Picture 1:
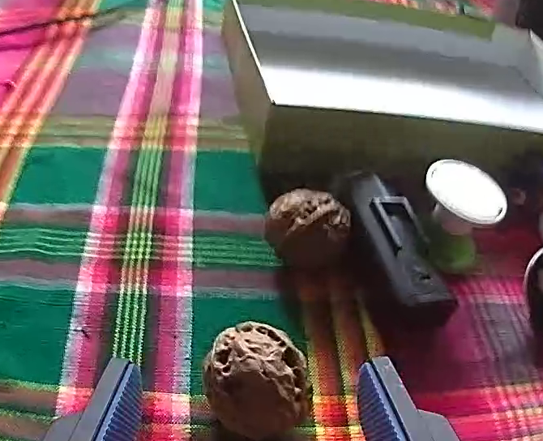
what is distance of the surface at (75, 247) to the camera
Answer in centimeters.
17.1 cm
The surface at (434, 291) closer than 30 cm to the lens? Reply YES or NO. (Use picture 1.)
YES
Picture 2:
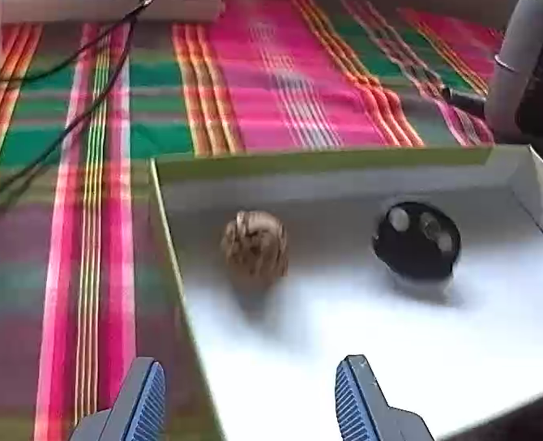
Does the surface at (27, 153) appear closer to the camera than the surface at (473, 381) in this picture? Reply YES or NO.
NO
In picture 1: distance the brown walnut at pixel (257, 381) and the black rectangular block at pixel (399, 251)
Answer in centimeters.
7.2 cm
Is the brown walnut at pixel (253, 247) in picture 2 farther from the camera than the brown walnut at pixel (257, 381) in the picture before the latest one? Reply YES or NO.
YES
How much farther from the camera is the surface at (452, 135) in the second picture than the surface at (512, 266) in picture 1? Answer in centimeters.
15.4 cm
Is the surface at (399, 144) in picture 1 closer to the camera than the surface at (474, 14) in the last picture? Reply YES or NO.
YES
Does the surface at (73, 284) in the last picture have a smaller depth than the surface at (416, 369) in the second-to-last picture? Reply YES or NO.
NO
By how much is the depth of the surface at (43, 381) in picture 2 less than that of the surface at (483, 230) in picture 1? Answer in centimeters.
4.5 cm
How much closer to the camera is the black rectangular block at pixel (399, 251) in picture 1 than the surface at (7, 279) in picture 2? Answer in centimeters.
3.1 cm
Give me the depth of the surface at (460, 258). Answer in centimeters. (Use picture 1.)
18.7 cm
